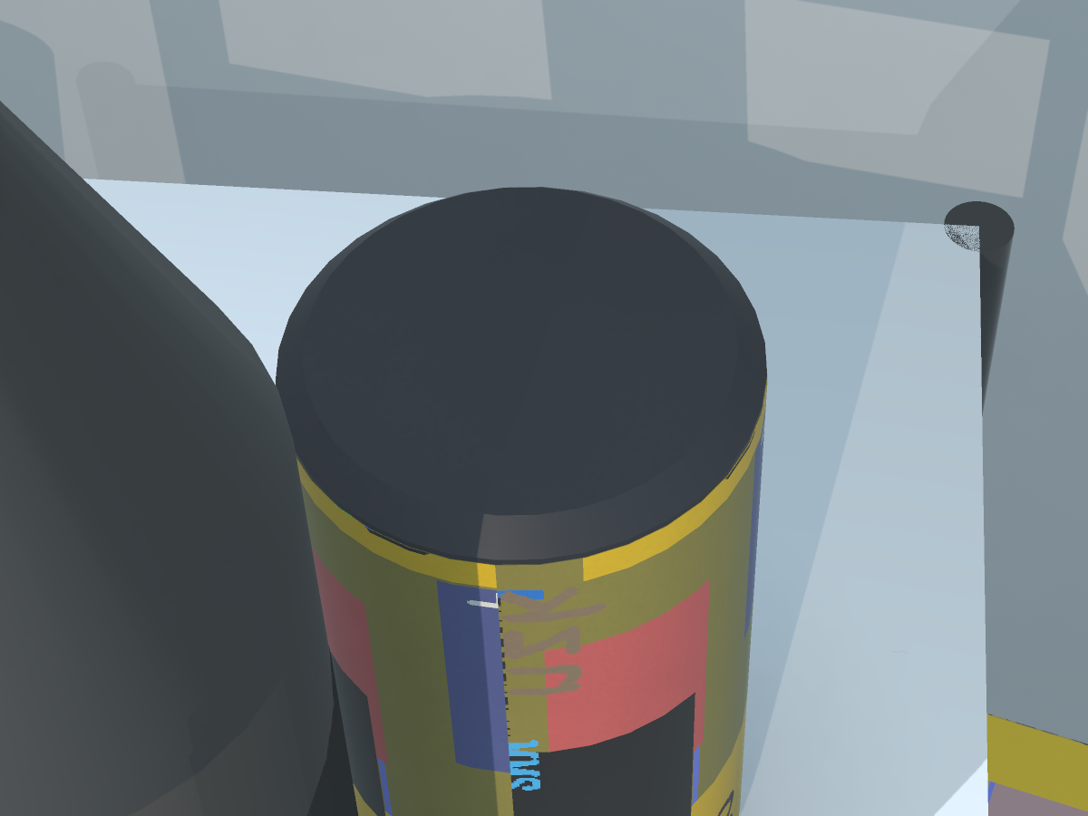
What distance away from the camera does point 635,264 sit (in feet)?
1.096

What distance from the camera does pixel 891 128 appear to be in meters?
0.949

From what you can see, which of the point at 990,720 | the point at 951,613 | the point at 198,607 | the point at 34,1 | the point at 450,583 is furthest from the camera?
the point at 34,1

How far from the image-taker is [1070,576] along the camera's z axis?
111.2cm

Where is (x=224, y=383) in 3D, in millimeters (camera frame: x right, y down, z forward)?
(-29, -2, 222)

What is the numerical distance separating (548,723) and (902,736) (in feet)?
0.361

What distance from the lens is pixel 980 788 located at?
42.0 cm

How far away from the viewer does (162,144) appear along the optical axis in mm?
1128

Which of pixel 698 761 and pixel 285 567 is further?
pixel 698 761

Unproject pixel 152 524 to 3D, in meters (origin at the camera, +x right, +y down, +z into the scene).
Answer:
(-0.033, 0.010, 0.208)

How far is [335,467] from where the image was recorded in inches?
12.41

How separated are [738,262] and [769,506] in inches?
2.47

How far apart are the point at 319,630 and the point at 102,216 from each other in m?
0.053

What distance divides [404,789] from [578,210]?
0.090m

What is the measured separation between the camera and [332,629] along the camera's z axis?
34.7cm

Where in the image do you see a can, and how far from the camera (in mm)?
[532, 506], 308 mm

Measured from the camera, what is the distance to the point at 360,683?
1.143 ft

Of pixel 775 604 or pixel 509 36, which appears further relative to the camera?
pixel 509 36
